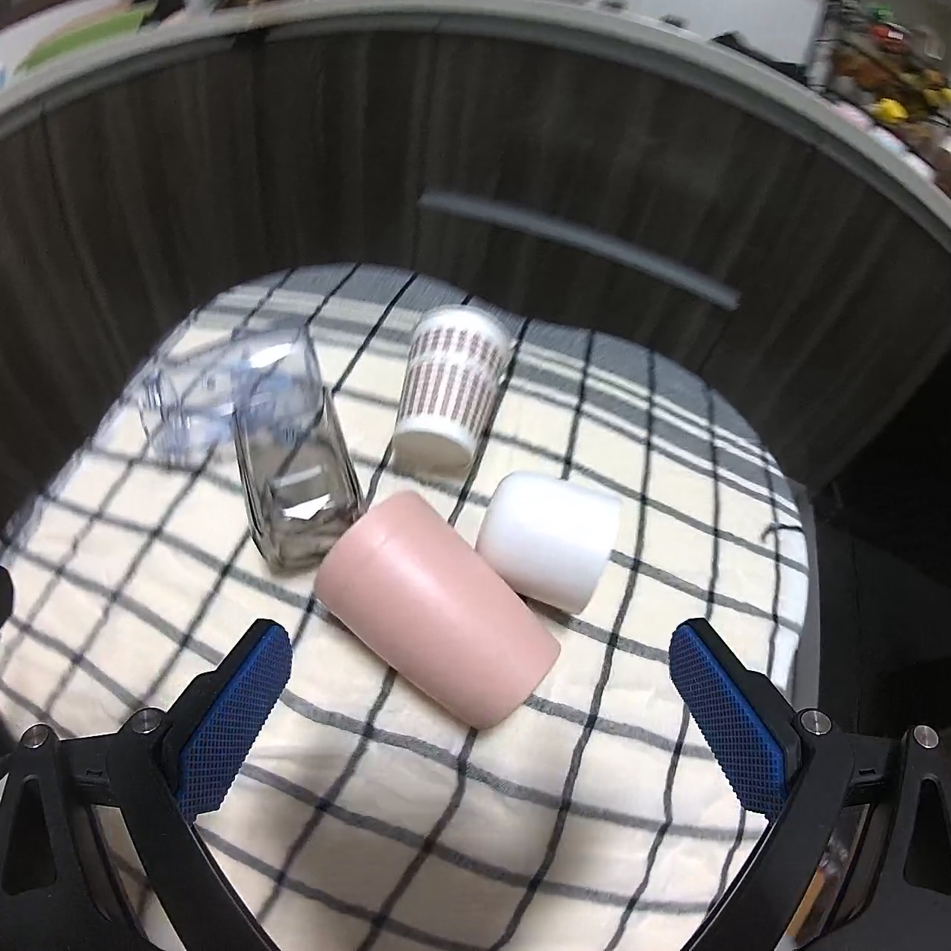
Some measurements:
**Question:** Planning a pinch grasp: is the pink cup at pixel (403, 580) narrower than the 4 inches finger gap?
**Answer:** Yes

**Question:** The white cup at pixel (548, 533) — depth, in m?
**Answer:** 0.223 meters, roughly.

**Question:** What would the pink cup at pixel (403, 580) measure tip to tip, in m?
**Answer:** 0.106 meters or so.

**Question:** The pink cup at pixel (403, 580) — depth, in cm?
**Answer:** That's 19.1 centimeters.

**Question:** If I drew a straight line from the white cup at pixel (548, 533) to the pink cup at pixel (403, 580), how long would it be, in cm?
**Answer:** They're about 7.5 centimeters apart.

